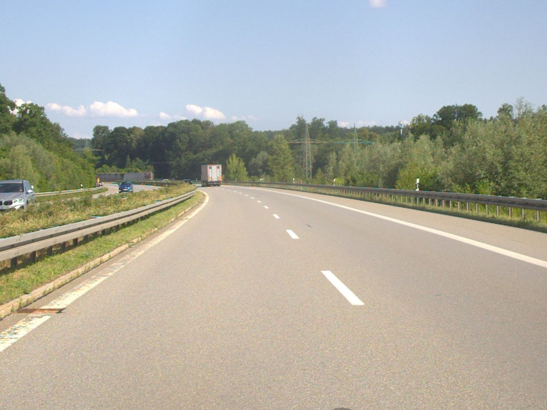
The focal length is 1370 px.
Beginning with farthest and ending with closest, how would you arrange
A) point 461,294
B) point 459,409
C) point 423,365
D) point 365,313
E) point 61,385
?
point 461,294
point 365,313
point 423,365
point 61,385
point 459,409

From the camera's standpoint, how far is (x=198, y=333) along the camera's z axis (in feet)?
44.6

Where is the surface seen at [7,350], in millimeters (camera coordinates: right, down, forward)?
(-2410, 1306, 12404)

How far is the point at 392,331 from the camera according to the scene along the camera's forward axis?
1366cm

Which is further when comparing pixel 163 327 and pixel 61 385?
pixel 163 327

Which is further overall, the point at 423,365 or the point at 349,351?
the point at 349,351

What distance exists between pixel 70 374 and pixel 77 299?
6777 mm

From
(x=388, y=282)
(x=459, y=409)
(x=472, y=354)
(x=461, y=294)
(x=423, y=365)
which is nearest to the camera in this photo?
(x=459, y=409)

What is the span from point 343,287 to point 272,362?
7.66 metres

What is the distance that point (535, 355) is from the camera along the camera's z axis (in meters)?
11.9

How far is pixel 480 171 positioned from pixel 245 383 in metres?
65.6

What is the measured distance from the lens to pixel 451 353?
1193 centimetres

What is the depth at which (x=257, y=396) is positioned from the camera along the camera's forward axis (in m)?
9.67

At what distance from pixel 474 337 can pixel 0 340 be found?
14.9 feet

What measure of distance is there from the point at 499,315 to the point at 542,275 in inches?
222

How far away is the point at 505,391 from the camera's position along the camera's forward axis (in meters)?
9.91

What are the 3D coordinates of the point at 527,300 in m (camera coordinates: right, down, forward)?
(3.10, 1.16, 16.75)

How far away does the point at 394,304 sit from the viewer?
16459 millimetres

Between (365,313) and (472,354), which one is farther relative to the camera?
(365,313)

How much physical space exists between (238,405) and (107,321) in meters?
5.75

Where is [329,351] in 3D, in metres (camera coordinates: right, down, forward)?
(0.49, 1.28, 12.09)

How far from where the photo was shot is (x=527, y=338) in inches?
513

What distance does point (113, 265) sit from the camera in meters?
24.8
